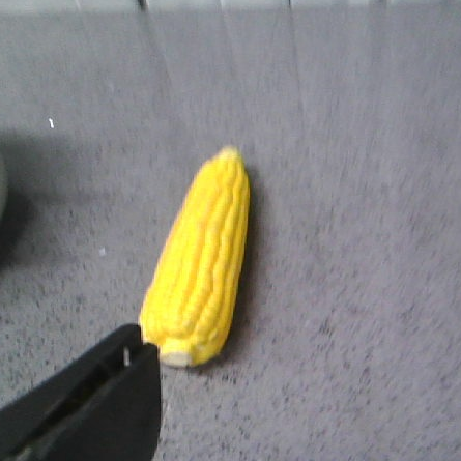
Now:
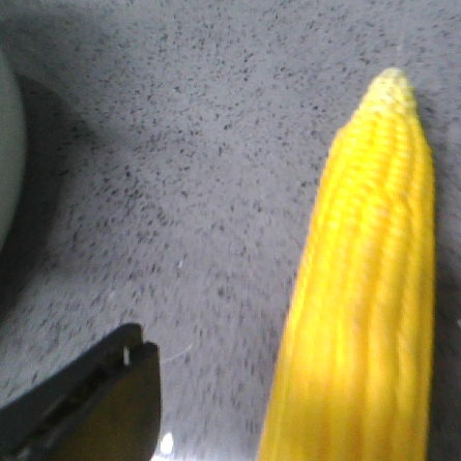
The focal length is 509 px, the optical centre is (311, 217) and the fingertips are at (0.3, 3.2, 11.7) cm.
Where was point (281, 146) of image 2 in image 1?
[170, 195]
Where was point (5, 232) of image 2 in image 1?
out of view
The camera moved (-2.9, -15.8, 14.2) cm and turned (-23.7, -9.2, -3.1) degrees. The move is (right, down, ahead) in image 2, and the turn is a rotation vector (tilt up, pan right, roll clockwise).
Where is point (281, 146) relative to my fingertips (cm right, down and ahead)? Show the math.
Same point in image 1: (170, 195)
Lens distortion: small
Without the rotation = (170, 195) rotated by (23.7, 9.2, 3.1) degrees = (253, -35)
Disparity in y = -35 - 146 = -181 px
Pixels from centre = -35 - 217 = -252 px
Depth = (focal length · move down - pixels from centre · move ahead) / disparity = (509 · (-15.8) - (-252) · 14.2) / (-181) = (-8042.2 - (-3578.4)) / (-181) = -4463.8 / (-181) = 24.7 cm
Right of the camera = (x - centre x) · depth / focal length = (281 - 311) · 24.7 / 509 = -1.5 cm
Down from the camera = (y - centre y) · depth / focal length = (146 - 217) · 24.7 / 509 = -3.4 cm
From the fingertips = (right, down, depth) - fingertips = (-1.5, -3.4, 24.7) - (0.3, 3.2, 11.7) = (-1.8, -6.6, 13.0) cm
Is that point where the fingertips would close? no
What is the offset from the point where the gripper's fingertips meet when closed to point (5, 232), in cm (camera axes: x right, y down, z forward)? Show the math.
Same point in image 1: out of view, so can't triangulate
Depth ≈ 22.5 cm
Right of the camera = (x - centre x) · depth / focal length = (5 - 311) · 22.5 / 509 = -13.5 cm
Down from the camera = (y - centre y) · depth / focal length = (232 - 217) · 22.5 / 509 = 0.7 cm
From the fingertips = (right, down, depth) - fingertips = (-13.5, 0.7, 22.5) - (0.3, 3.2, 11.7) = (-13.8, -2.5, 10.8) cm
Is that point where the fingertips would close? no
